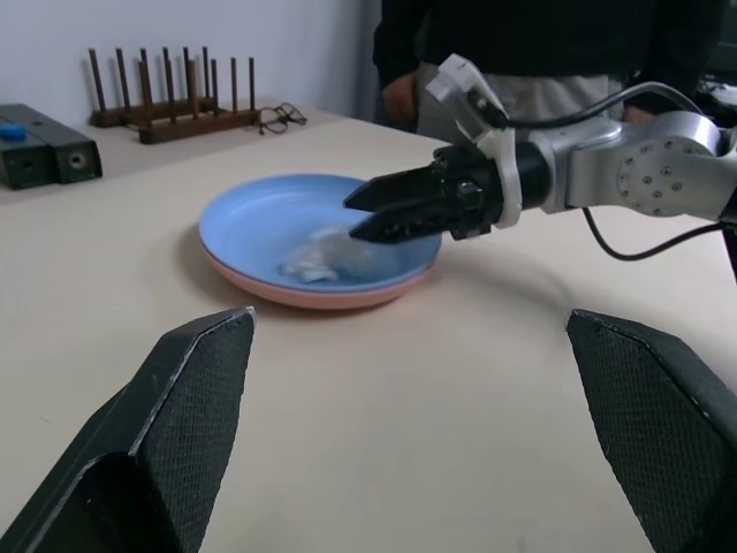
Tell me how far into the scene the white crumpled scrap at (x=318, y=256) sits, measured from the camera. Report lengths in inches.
13.8 inches
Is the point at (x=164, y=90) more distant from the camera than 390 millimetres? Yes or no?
Yes
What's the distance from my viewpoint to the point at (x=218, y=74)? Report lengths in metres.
0.768 metres
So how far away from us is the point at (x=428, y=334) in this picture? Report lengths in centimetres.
30.0 centimetres
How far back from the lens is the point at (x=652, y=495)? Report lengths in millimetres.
72 millimetres
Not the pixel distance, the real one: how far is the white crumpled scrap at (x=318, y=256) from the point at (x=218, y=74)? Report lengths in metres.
0.579 metres
